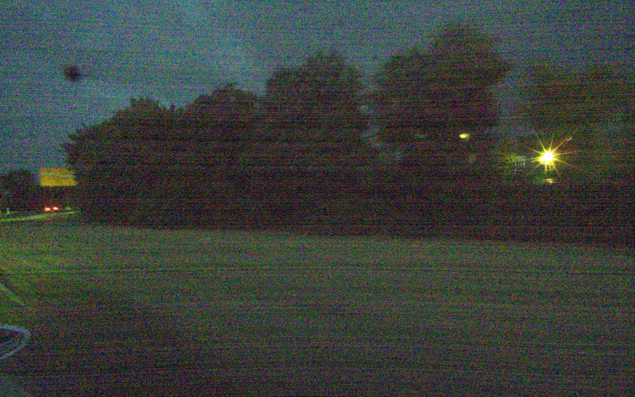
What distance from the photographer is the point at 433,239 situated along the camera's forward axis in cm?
1779

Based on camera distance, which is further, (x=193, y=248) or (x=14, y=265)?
(x=193, y=248)

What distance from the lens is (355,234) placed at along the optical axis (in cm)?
2001

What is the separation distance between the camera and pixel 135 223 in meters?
30.7

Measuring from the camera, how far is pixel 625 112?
16125 millimetres

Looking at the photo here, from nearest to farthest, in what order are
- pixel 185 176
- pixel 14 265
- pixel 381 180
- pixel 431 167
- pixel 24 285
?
pixel 24 285
pixel 14 265
pixel 431 167
pixel 381 180
pixel 185 176

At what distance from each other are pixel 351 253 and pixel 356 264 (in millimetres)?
2108

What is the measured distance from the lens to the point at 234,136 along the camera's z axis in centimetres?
2637

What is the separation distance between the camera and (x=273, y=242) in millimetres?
13070

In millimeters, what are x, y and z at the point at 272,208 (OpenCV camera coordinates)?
(-3374, 277, 23908)

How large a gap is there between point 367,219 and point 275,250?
10.1 meters

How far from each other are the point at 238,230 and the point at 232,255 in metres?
16.1

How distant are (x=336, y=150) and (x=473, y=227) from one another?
335 inches

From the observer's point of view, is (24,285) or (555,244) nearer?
(24,285)

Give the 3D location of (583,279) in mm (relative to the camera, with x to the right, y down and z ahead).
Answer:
(5376, 1458, 6571)

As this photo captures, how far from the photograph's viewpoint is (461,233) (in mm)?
17461

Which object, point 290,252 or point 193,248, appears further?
point 193,248

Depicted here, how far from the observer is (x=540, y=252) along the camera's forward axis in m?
11.8

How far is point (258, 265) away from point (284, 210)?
15.8m

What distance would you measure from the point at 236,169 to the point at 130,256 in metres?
15.8

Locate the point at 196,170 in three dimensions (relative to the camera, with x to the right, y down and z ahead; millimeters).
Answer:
(-9818, -2662, 26309)

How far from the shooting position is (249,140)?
24.6 meters

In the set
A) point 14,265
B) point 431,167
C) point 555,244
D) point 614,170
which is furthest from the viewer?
point 431,167
